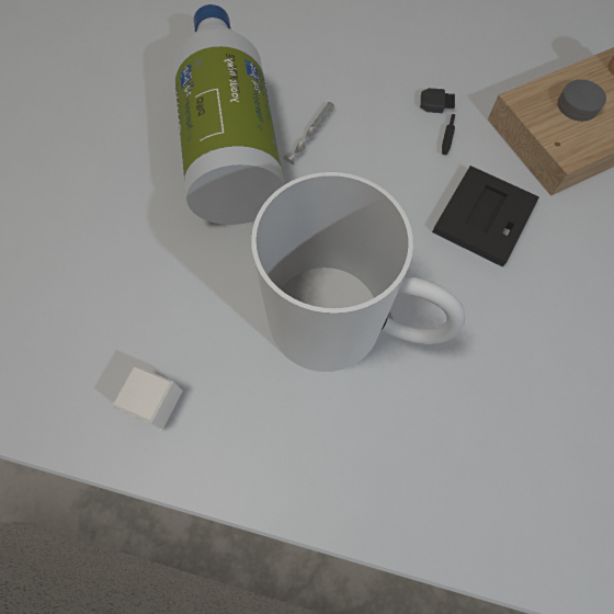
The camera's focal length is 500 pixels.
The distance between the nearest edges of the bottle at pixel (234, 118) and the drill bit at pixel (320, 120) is 1.8 cm.
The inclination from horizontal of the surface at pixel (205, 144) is 24 degrees.
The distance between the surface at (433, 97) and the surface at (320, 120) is 9.9 cm.
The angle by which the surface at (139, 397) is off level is 0 degrees.
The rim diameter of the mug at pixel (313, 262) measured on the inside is 7.7 cm.
